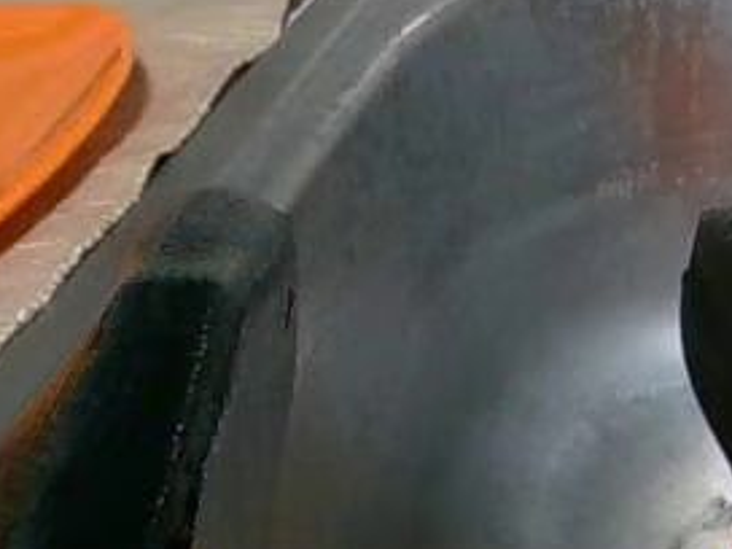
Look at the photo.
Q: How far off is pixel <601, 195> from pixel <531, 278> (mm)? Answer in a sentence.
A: From pixel <531, 278> to pixel <601, 195> it is 39 millimeters.
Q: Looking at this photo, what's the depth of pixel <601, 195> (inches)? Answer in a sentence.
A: Seen from the camera, pixel <601, 195> lies at a depth of 14.9 inches.
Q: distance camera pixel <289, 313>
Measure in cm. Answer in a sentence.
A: The camera sees pixel <289, 313> at a depth of 10.5 centimeters.
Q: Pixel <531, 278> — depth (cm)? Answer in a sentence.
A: Pixel <531, 278> appears at a camera distance of 37.3 centimeters.
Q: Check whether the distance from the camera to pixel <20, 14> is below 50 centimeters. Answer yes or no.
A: yes
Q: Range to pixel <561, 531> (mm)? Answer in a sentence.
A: The distance between the lens and pixel <561, 531> is 366 millimeters.
